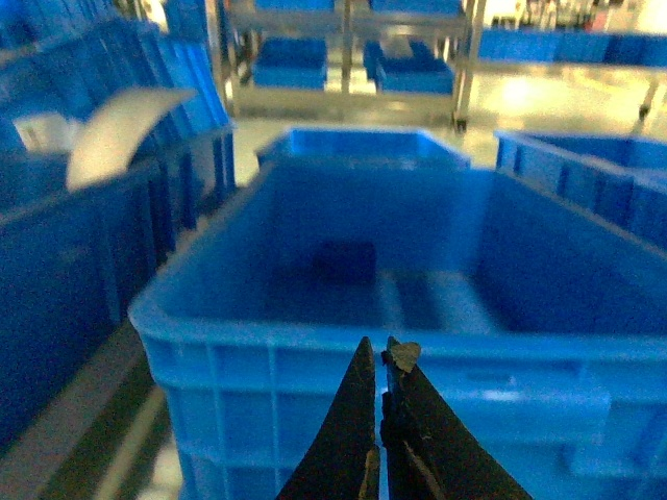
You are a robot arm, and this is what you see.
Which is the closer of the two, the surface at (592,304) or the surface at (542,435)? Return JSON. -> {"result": "surface at (542,435)"}
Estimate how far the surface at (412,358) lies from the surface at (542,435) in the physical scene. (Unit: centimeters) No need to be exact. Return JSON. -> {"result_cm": 13}
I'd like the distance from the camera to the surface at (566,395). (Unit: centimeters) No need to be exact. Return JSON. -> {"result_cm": 18}
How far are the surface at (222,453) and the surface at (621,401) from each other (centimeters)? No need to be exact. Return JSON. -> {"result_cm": 19}
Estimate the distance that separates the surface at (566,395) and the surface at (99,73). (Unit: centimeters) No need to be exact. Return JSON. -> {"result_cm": 63}
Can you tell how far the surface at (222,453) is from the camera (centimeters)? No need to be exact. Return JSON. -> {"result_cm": 20}
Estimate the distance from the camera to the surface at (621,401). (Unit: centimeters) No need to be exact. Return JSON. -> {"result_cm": 19}
